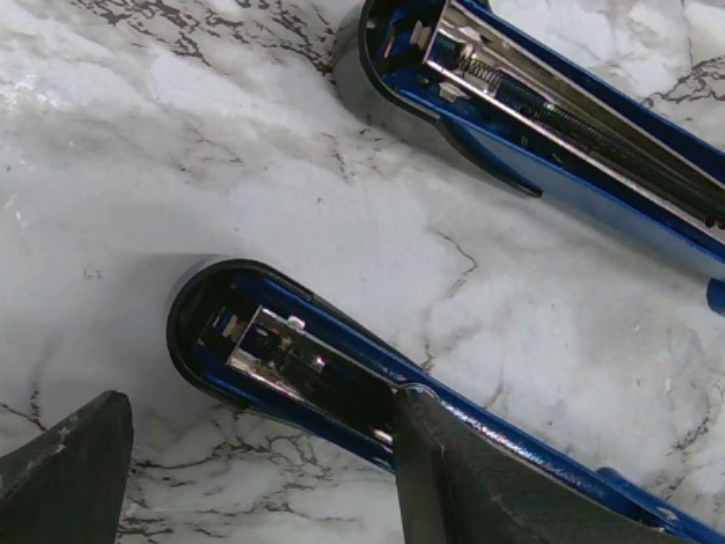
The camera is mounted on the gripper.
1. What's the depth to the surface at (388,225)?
6.8 inches.
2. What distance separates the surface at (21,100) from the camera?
5.3 inches.
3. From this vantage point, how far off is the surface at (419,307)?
7.0 inches.
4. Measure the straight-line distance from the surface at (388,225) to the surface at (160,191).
2.1 inches.
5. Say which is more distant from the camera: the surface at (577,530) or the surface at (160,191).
The surface at (160,191).
